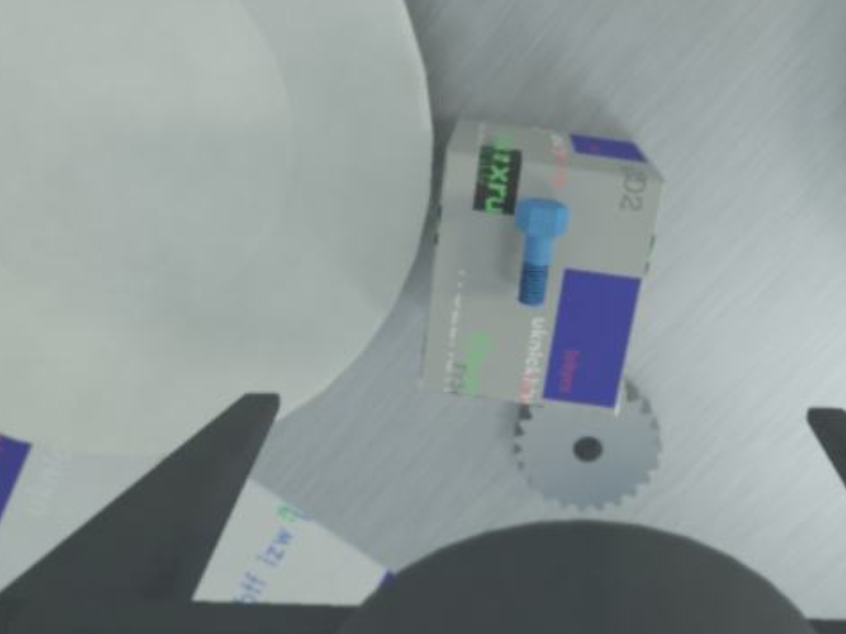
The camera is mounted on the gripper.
fingertip plane to the gear (meters) ... 0.120
fingertip plane to the bolt (meters) ... 0.063
fingertip plane to the box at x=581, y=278 (meters) ... 0.073
fingertip plane to the plate at x=152, y=134 (meters) ... 0.129
